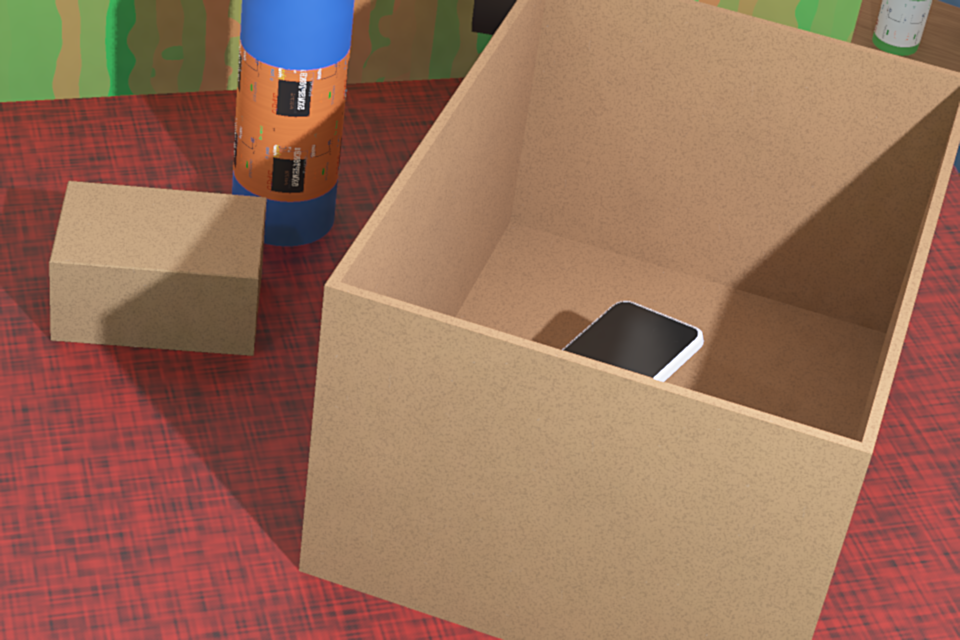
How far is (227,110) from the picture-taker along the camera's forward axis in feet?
5.259

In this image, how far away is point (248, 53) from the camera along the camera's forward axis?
1392 millimetres

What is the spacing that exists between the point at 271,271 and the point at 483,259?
152 millimetres

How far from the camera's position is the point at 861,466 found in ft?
3.438

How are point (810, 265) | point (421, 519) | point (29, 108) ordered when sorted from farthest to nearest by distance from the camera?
point (29, 108), point (810, 265), point (421, 519)

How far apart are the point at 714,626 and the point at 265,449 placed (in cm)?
32.7

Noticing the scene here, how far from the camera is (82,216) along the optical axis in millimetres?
1366

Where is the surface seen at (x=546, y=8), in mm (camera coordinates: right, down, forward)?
(46, -215, 1412)

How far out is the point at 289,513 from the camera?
1269mm

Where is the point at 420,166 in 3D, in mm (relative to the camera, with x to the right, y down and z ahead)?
(-35, -90, 1198)

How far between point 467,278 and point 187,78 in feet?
1.217

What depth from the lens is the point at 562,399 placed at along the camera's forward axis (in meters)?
1.087

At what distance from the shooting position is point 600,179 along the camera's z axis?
148.0cm

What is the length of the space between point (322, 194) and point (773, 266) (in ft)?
1.076

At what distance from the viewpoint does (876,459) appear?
1373 millimetres

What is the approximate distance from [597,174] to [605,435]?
1.382 feet

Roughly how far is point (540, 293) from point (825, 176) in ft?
0.712

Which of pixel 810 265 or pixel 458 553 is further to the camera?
pixel 810 265

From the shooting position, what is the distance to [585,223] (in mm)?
1507

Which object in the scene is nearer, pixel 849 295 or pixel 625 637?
pixel 625 637

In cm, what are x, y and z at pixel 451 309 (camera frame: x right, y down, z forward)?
(-2.0, -0.7, 141.1)

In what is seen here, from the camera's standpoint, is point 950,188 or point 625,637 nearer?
point 625,637

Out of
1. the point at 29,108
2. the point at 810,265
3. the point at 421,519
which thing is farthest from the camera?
the point at 29,108
